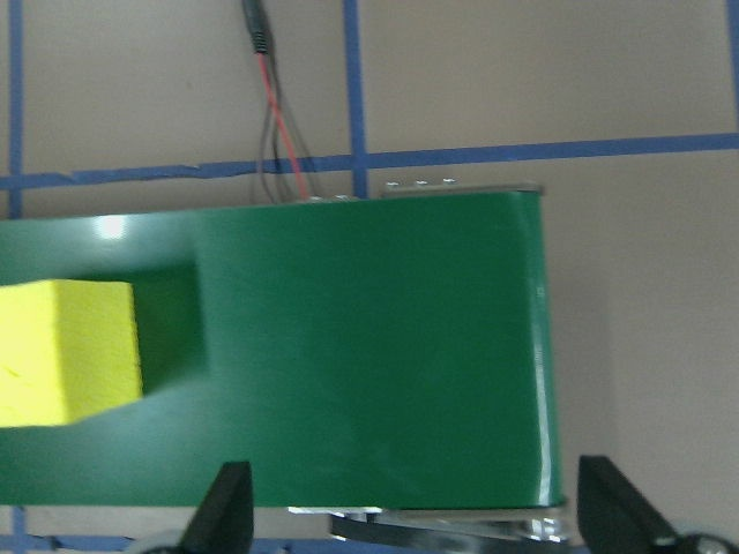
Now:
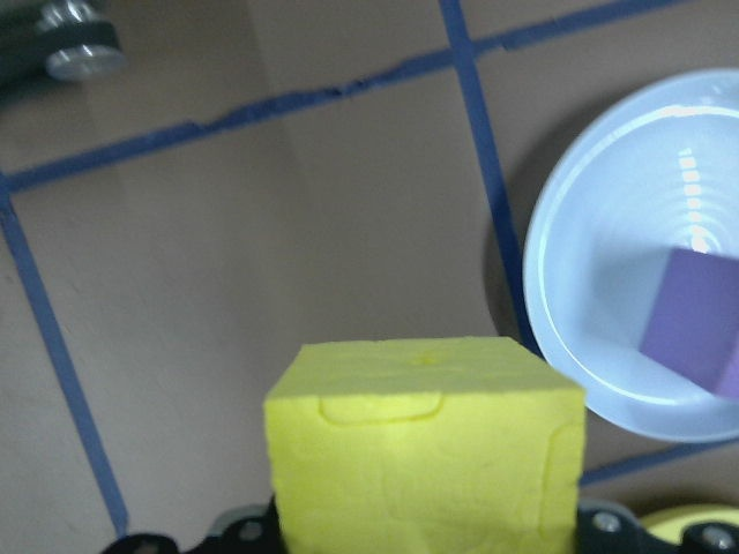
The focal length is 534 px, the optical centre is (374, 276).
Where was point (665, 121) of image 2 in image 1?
out of view
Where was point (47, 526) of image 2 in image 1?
out of view
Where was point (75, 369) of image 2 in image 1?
out of view
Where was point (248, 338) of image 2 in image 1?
out of view
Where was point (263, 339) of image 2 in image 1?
out of view
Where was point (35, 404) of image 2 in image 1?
out of view
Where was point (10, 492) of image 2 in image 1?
out of view
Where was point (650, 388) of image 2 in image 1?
out of view
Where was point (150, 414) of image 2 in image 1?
out of view
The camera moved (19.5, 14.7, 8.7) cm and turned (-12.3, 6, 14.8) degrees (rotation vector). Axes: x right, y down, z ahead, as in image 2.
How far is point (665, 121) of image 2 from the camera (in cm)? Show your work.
Match in image 1: out of view, so can't triangulate
Depth ≈ 26.9 cm
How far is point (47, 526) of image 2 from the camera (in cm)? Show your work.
Match in image 1: out of view, so can't triangulate
Depth ≈ 30.3 cm
